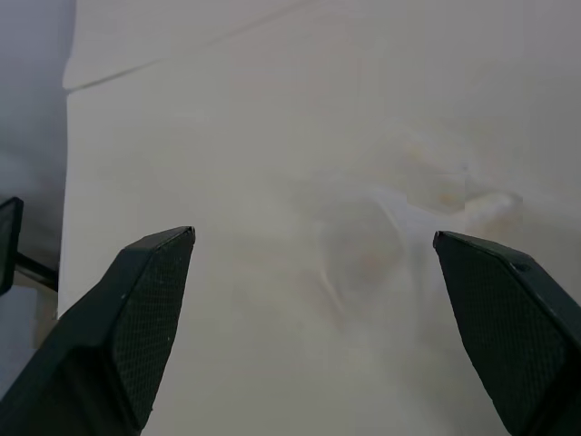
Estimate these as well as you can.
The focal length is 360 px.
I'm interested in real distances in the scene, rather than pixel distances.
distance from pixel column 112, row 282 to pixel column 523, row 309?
0.08 m.
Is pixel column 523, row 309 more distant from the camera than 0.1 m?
No.
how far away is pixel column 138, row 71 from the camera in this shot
0.32 m.
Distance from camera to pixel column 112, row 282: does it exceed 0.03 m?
Yes.
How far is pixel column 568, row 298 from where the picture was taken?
0.06 m.
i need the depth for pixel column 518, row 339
0.07 m.
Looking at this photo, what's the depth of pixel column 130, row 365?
0.06 m.
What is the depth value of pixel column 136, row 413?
0.06 m.
